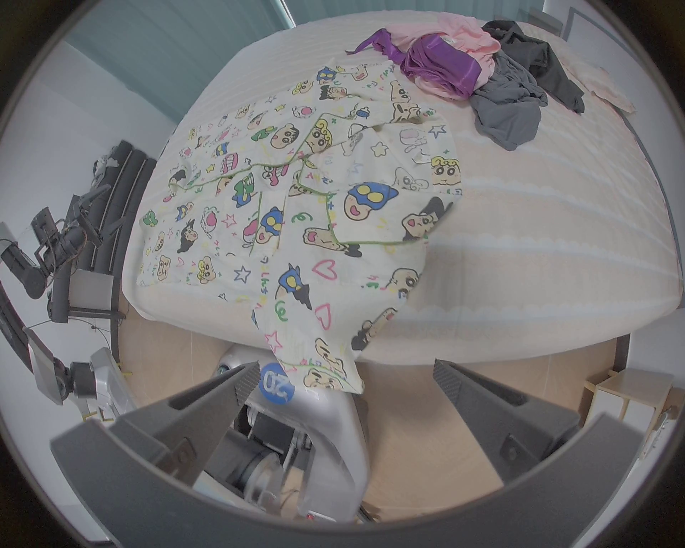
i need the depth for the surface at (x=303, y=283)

0.187 metres

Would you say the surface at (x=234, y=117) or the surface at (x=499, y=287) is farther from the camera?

The surface at (x=234, y=117)

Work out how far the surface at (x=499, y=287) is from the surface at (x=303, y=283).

0.205 metres

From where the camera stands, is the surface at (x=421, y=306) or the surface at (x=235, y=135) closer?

The surface at (x=421, y=306)

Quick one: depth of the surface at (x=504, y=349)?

0.149 metres

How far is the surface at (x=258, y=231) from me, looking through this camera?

0.220 metres

